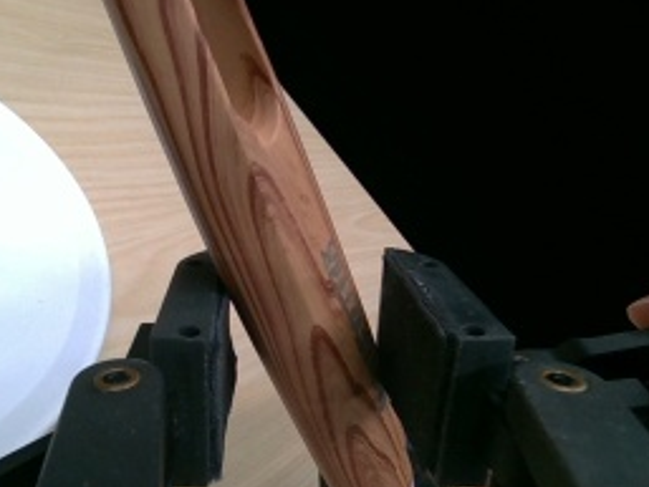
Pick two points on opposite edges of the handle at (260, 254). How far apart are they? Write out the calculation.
Physical size: about 2.0 cm
Edge pixels: (221, 271), (333, 225)
Size in the image = sqrt((333 - 221)^2 + (271 - 225)^2) = 121 px
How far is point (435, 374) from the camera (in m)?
0.08
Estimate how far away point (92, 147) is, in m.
0.29
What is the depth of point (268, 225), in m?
0.09
